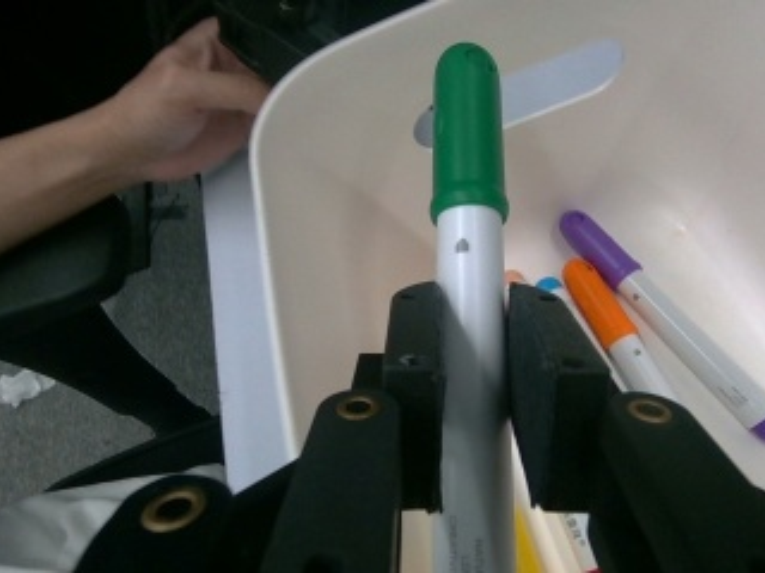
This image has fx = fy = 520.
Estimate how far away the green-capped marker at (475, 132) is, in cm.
12.2
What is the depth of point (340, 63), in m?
0.164
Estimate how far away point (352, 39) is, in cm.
16.1
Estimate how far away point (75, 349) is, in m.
0.396
